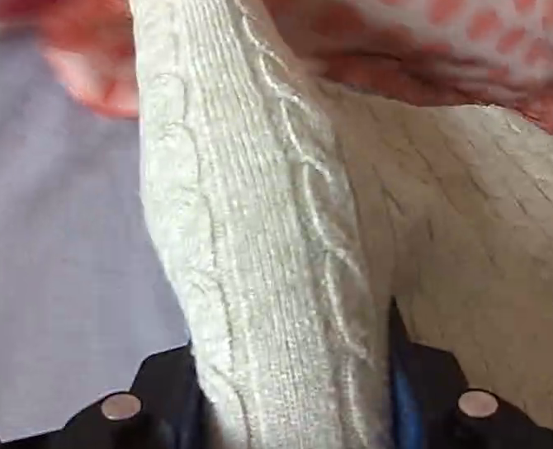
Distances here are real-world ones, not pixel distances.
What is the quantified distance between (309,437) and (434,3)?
0.287 meters

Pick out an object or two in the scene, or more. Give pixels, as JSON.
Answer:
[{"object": "cream cable-knit sweater", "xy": [269, 273]}]

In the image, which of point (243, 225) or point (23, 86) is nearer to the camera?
point (243, 225)

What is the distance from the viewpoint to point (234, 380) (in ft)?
0.309

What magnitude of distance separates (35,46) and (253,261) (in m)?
0.175

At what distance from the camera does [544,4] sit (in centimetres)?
32.6

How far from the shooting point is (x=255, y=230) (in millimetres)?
113

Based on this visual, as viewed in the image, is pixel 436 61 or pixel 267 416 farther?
pixel 436 61

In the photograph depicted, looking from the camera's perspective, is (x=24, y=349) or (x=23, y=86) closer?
(x=24, y=349)

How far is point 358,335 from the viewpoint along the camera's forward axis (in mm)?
99

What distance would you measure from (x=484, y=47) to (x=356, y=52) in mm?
108

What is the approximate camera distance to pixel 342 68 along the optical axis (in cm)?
31.6

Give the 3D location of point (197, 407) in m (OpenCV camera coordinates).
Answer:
(-0.015, 0.034, 0.089)

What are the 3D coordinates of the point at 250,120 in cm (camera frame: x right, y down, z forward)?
(-0.7, -2.7, 12.9)

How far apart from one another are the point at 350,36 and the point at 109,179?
18.0 cm

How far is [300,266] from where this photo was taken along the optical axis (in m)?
0.107

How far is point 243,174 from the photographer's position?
12.1 centimetres

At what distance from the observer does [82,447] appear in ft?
0.228
